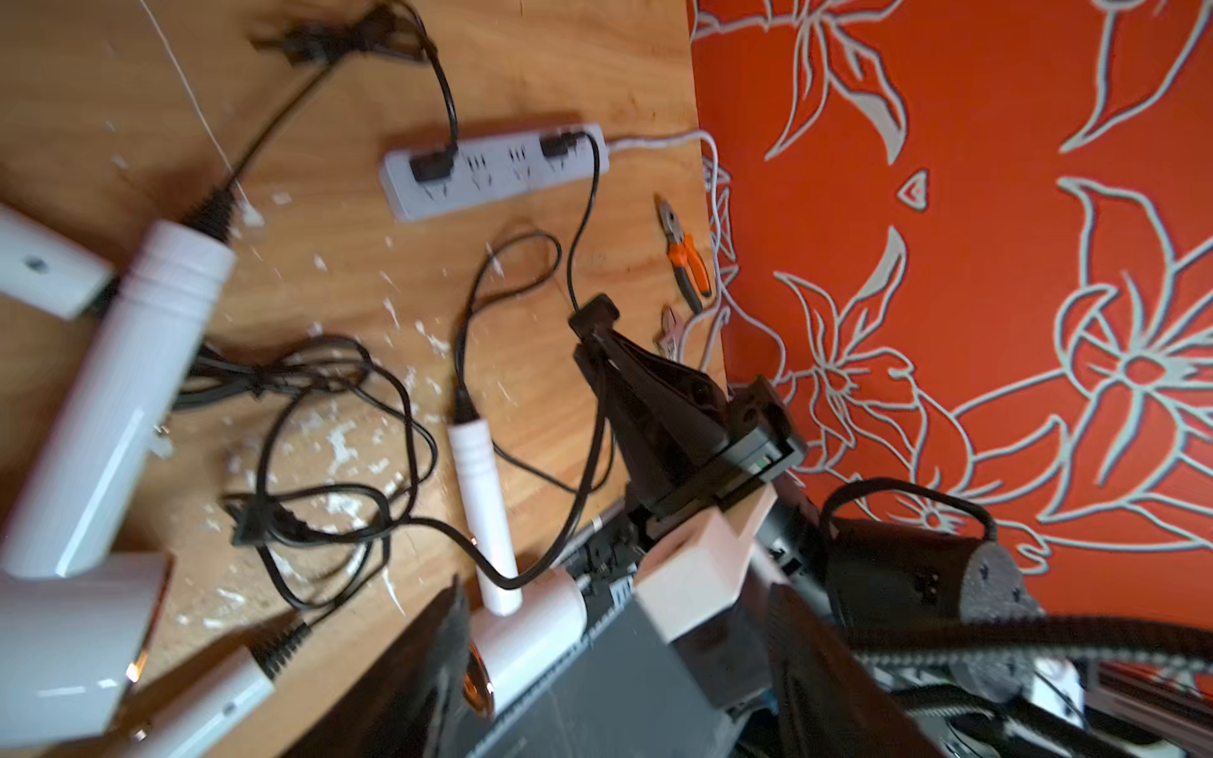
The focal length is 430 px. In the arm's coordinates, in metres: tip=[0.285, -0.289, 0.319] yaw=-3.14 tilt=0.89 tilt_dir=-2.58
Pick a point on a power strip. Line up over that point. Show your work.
Power strip: pixel (493, 170)
Going straight down, the gripper lands at: (308, 431)
Offset right in the picture ≈ 0.130 m
Offset up in the picture ≈ 0.196 m
Picture right, in the arm's axes = (cos(yaw), sin(yaw)) = (cos(-3.14), sin(-3.14)) = (-1.000, -0.002)
Picture up, in the arm's axes = (-sin(yaw), cos(yaw)) = (0.002, -1.000)
Move = offset right × picture right + offset up × picture up = 0.130 × (-1.000, -0.002) + 0.196 × (0.002, -1.000) = (-0.130, -0.196) m
New position = tip + move = (0.285, -0.289) + (-0.130, -0.196) = (0.155, -0.485) m
Length of the move = √((-0.130)² + (-0.196)²) = 0.235 m
Lined up already (within 0.02 m)? 0.235 ≥ 0.02, so no
